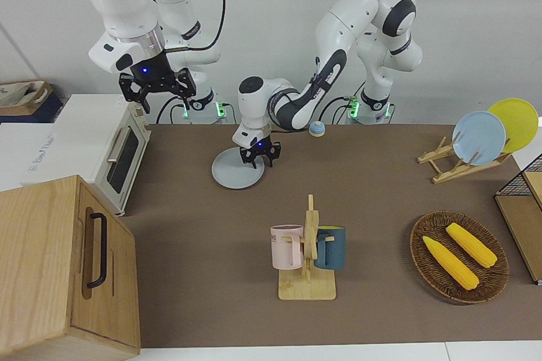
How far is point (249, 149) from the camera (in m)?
1.036
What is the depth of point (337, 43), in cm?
81.1
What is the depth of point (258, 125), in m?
0.918
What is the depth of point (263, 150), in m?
1.039
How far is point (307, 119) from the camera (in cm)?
87.3
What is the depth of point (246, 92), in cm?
83.6
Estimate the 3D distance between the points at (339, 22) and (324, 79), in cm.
14.8
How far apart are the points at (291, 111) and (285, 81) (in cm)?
12.8
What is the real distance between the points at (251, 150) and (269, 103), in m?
0.198
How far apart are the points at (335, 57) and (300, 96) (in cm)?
13.3
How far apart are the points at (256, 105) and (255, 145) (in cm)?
16.8
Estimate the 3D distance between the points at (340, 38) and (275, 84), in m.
0.213
